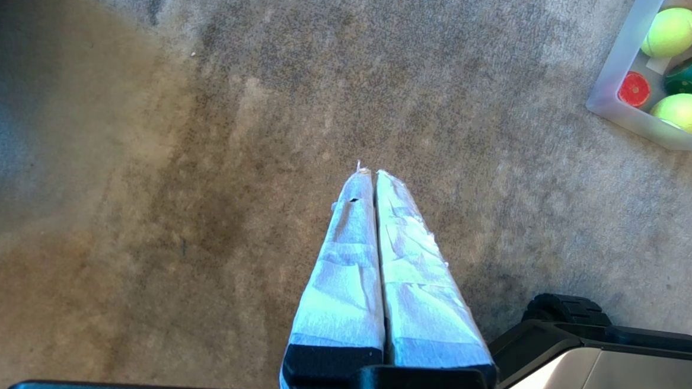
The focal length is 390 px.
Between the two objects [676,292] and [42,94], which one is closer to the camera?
[42,94]

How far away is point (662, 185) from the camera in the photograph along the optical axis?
1.976 feet

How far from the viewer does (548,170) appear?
0.590 meters

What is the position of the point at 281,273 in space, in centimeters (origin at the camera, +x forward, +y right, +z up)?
(57.0, -9.7, -11.9)

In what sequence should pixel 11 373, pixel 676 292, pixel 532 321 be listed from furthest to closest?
1. pixel 676 292
2. pixel 11 373
3. pixel 532 321

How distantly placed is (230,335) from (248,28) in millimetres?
460

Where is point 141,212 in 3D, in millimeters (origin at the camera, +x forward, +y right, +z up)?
(556, -303, -27)

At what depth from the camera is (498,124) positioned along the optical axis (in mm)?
585

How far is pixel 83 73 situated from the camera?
55.4 cm

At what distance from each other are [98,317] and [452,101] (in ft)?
2.036

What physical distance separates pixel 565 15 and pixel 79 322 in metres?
0.867

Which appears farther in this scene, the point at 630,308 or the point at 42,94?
the point at 630,308

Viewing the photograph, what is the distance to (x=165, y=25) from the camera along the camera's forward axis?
56.1 centimetres

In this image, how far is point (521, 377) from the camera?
0.346 meters

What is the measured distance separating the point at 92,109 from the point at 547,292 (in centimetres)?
74.0

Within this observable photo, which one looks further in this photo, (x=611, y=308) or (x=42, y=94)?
(x=611, y=308)

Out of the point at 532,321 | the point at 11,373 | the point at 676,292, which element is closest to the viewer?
the point at 532,321

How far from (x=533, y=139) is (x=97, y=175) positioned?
65.2 cm

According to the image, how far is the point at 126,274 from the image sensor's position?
558 mm

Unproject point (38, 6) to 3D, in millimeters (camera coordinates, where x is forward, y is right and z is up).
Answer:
(552, -450, 274)

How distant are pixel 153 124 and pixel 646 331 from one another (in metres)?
0.665

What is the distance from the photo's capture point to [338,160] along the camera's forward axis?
574 millimetres

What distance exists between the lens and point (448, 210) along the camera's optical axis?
1.913 feet
